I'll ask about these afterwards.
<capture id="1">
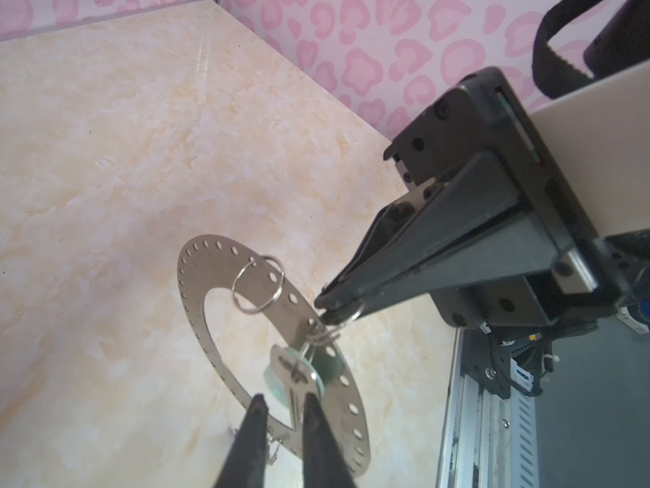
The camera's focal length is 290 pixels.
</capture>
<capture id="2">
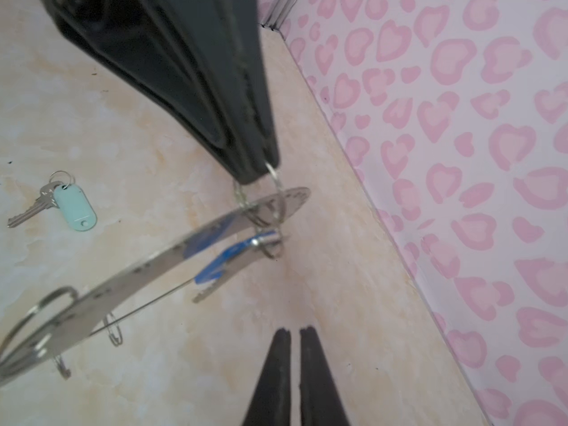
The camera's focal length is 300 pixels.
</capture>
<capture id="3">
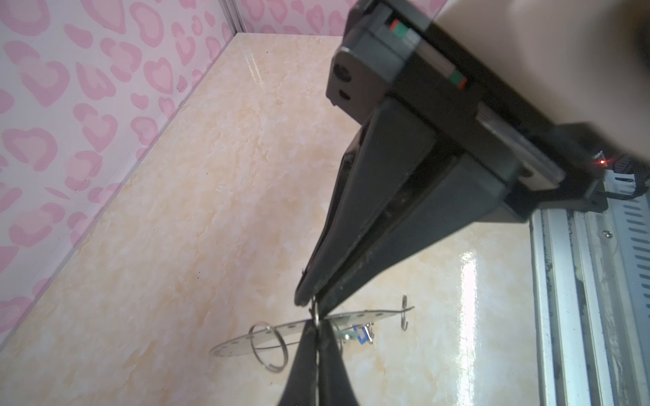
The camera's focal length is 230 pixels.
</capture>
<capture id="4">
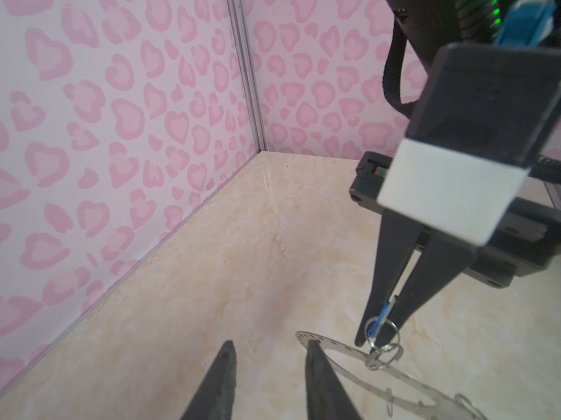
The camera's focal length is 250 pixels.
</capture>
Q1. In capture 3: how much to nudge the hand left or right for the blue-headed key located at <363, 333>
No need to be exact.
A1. Right: 0.06 meters.

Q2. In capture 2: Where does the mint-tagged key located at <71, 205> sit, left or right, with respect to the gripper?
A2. Left.

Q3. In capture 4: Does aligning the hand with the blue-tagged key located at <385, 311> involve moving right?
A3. Yes.

